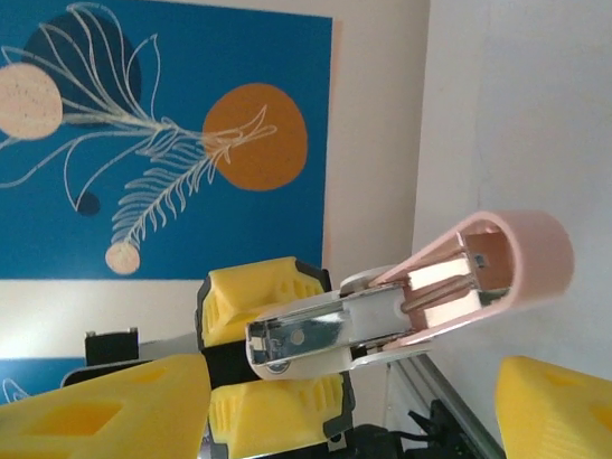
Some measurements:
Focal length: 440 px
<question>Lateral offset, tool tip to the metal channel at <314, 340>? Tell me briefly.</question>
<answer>11mm left or so.</answer>
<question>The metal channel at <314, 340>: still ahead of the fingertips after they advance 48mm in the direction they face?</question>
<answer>No</answer>
